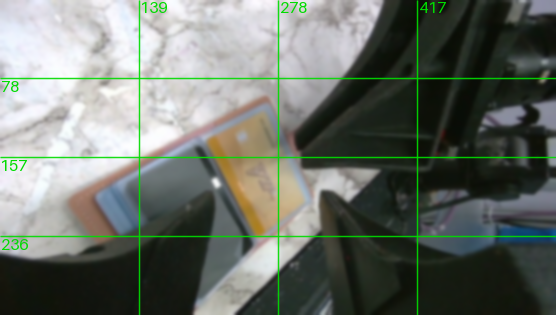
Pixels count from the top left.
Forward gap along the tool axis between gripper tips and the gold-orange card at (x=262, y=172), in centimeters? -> 5.6 centimetres.
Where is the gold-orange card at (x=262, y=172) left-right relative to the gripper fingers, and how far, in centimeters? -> Left: 0.7 centimetres.
